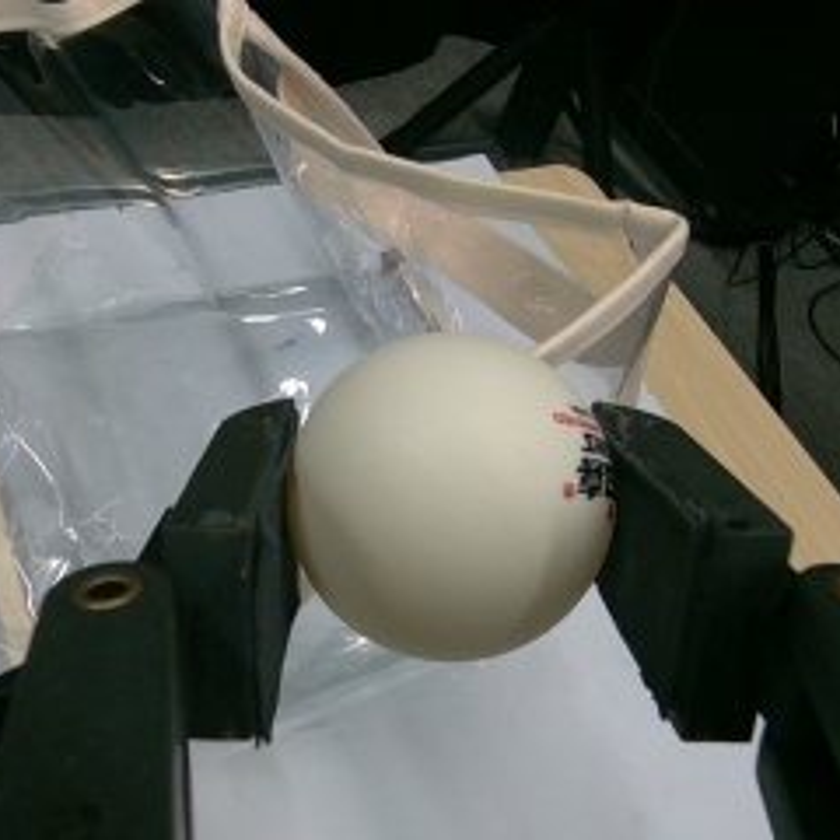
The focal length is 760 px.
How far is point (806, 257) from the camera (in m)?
1.60
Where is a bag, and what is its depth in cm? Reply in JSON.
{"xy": [148, 243], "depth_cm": 40.3}
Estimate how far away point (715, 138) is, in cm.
143.3
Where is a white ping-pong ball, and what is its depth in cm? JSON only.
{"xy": [449, 505], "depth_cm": 8.3}
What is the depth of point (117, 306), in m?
0.38
